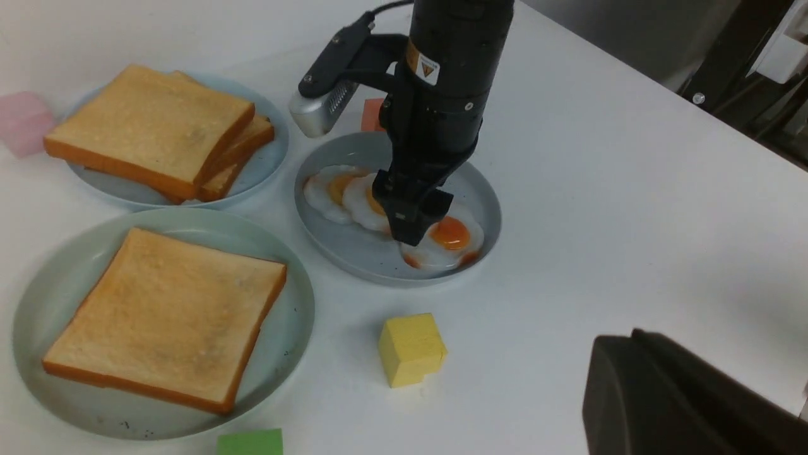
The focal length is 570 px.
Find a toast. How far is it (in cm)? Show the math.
Pixel: (158, 337)
Endpoints: (84, 299), (255, 341)
Size in the image = √((255 − 84)² + (341 − 299)²) = 176 px
True size ≈ 11.2 cm
Depth = focal length × true size / size in the image = 570 × 11.2 / 176 = 36.3 cm
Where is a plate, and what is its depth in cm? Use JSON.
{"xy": [118, 414], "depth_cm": 34.7}
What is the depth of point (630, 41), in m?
1.289
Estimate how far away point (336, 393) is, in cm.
38.7
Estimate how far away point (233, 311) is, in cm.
37.9
